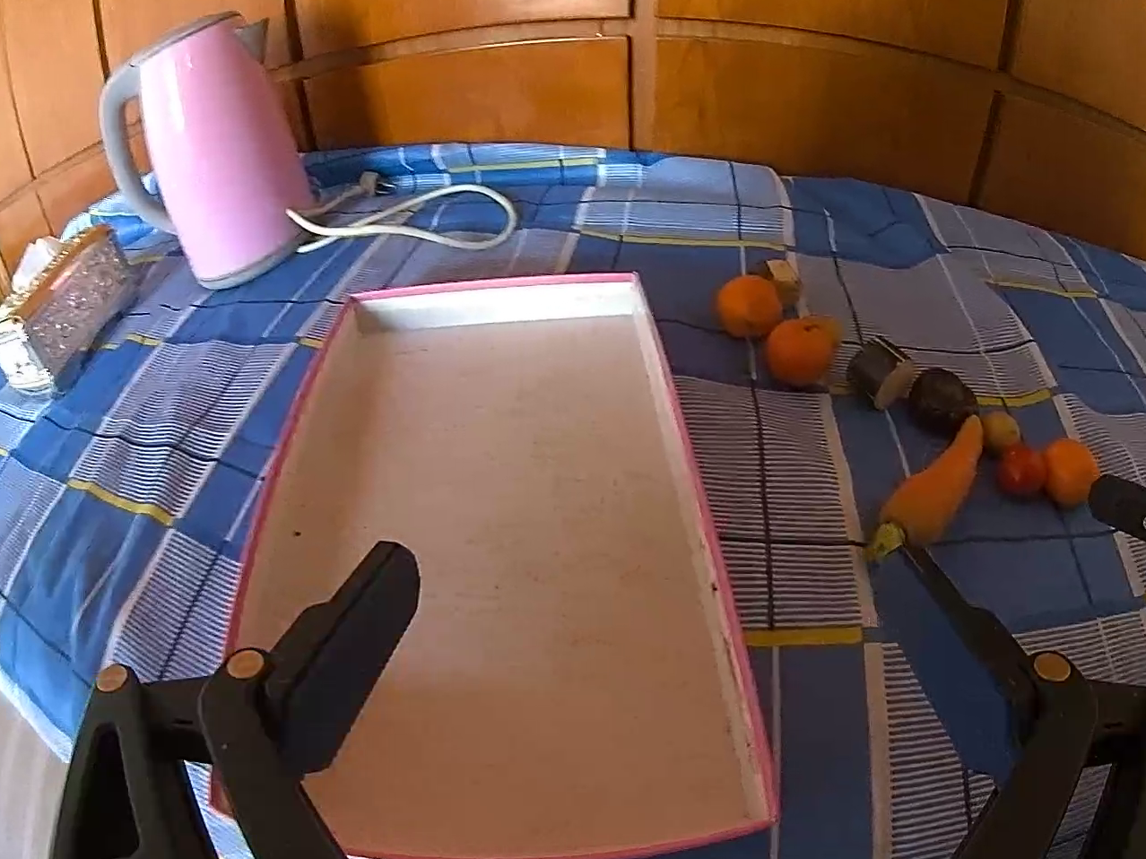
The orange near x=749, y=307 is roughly 4.0 centimeters across.
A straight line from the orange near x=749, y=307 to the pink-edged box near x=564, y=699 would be 23.6 centimeters long.
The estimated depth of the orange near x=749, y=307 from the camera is 32.3 centimeters.
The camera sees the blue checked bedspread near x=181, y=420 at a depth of 26.4 centimeters.
